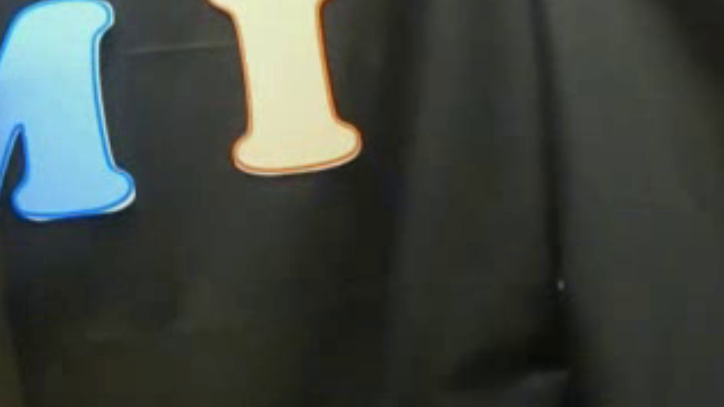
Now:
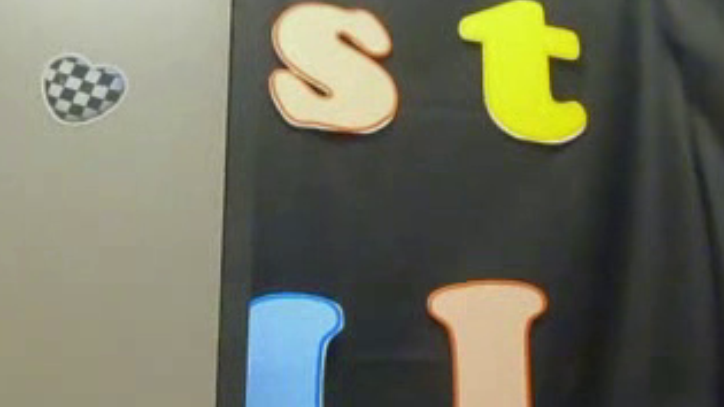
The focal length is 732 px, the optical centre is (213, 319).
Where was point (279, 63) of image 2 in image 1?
out of view
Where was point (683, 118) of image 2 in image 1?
out of view
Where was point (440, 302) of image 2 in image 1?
out of view
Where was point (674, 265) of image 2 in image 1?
out of view
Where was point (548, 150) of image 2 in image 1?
out of view
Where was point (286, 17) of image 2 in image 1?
out of view
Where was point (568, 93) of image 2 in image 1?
out of view
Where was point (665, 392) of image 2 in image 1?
[480, 73]
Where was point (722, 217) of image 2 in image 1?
out of view
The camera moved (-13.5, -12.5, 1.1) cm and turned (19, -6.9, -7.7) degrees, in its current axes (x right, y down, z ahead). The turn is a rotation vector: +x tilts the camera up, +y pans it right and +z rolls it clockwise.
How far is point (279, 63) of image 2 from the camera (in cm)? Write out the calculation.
Match in image 1: out of view, so can't triangulate
Estimated depth ≈ 97.1 cm
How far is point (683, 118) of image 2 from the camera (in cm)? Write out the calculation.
Match in image 1: out of view, so can't triangulate
Estimated depth ≈ 91.5 cm
